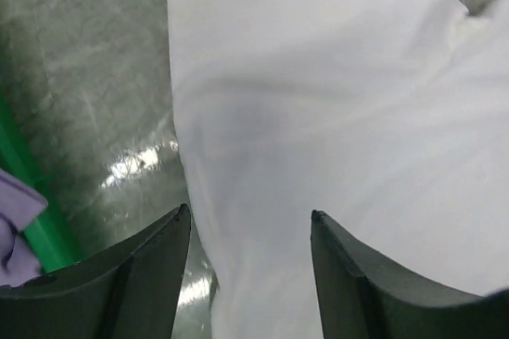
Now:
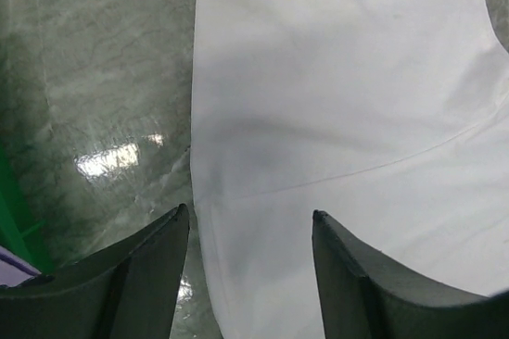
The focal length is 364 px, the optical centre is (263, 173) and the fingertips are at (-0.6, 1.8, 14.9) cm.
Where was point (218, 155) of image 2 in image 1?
[198, 112]
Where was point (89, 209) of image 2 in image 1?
[89, 166]
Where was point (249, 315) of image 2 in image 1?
[237, 253]
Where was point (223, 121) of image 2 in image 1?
[200, 81]
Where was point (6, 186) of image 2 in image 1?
[16, 143]
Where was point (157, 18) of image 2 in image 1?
out of view
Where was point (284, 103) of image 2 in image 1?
[253, 61]
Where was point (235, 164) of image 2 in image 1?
[213, 118]
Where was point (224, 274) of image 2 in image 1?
[211, 216]
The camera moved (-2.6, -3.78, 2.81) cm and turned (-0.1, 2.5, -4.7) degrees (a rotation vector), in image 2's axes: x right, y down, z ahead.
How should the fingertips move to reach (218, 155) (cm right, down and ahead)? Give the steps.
In image 1: (198, 112)
Lens distortion: small
With the camera's turn undone = (198, 112) rotated by (0.1, -2.5, 4.7) degrees = (187, 105)
Disparity in y = 105 − 155 = -50 px
Pixels from centre = 105 − 173 = -68 px
Depth = (focal length × move down − pixels from centre × move ahead) ÷ disparity = (364 × (-3.78) − (-68) × 2.81) ÷ (-50) = (-1375.92 − (-191.08)) ÷ (-50) = -1184.84 ÷ (-50) = 23.7 cm
Right of the camera = (x − centre x) × depth ÷ focal length = (218 − 263) × 23.7 ÷ 364 = -2.9 cm
Down from the camera = (y − centre y) × depth ÷ focal length = (155 − 173) × 23.7 ÷ 364 = -1.2 cm
Offset = (right, down, depth) − fingertips = (-2.9, -1.2, 23.7) − (-0.6, 1.8, 14.9) = (-2.3, -3.0, 8.8) cm
Between the fingers? no
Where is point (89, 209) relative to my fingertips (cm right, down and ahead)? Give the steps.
In image 1: (89, 166)
Lens distortion: small
With the camera's turn undone = (89, 166) rotated by (0.1, -2.5, 4.7) degrees = (70, 150)
Disparity in y = 150 − 209 = -59 px
Pixels from centre = 150 − 173 = -23 px
Depth = (focal length × move down − pixels from centre × move ahead) ÷ disparity = (364 × (-3.78) − (-23) × 2.81) ÷ (-59) = (-1375.92 − (-64.63)) ÷ (-59) = -1311.29 ÷ (-59) = 22.2 cm
Right of the camera = (x − centre x) × depth ÷ focal length = (89 − 263) × 22.2 ÷ 364 = -10.6 cm
Down from the camera = (y − centre y) × depth ÷ focal length = (209 − 173) × 22.2 ÷ 364 = 2.2 cm
Offset = (right, down, depth) − fingertips = (-10.6, 2.2, 22.2) − (-0.6, 1.8, 14.9) = (-10.0, 0.4, 7.3) cm
Between the fingers? no
